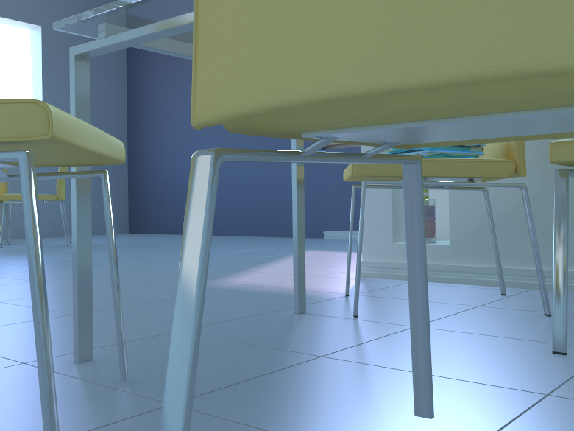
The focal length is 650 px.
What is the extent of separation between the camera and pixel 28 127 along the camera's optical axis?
24.8 inches

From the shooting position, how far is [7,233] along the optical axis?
5422mm

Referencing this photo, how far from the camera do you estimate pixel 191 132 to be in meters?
6.17

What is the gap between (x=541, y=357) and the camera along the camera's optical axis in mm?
1152

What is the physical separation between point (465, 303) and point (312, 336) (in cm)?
59

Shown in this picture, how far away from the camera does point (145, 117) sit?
659cm

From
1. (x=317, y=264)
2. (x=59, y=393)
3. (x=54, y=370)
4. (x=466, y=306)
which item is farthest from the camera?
(x=317, y=264)

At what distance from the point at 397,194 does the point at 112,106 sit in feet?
16.0

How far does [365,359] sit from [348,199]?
397cm

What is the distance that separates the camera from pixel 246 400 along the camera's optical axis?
91cm

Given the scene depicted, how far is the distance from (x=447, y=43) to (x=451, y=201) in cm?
192

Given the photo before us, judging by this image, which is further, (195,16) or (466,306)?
(466,306)

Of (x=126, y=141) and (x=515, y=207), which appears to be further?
(x=126, y=141)

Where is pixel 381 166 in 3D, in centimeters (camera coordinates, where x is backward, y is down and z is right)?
(-156, -12, 22)

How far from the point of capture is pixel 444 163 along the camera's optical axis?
1556 millimetres

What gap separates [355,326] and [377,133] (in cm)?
99

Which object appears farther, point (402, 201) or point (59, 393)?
point (402, 201)

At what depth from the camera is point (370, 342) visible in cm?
129

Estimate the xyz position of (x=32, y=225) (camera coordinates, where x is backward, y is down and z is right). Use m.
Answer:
(-0.63, 0.01, -0.25)

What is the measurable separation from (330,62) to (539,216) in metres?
1.81

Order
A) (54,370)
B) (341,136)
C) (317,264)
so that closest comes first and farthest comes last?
(341,136)
(54,370)
(317,264)

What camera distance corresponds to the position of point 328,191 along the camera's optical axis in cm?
520

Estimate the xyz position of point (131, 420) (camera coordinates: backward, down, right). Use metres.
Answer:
(-0.83, 0.26, -0.20)
